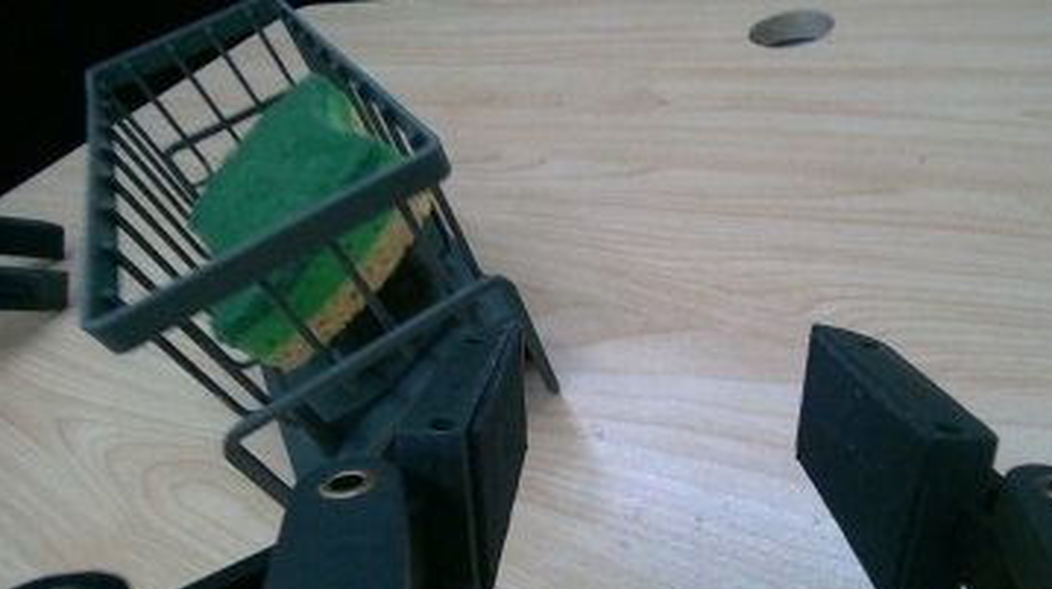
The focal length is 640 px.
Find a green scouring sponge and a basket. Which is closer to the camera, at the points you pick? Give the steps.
Green scouring sponge: at (309, 153), depth ≈ 19.7 cm
Basket: at (180, 288), depth ≈ 14.3 cm
Compare the depths: 14.3 < 19.7
Closer to the camera: basket
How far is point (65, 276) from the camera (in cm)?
35.7
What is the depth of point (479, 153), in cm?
36.9
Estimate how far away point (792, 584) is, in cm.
17.2
